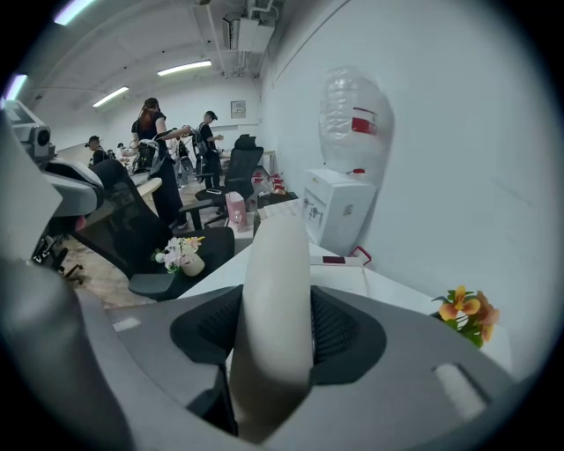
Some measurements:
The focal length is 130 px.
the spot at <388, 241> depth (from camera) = 0.554 m.
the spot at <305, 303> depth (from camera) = 0.082 m.
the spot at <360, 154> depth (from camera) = 0.500 m.
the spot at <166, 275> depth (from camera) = 0.351 m.
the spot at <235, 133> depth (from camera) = 3.613 m.
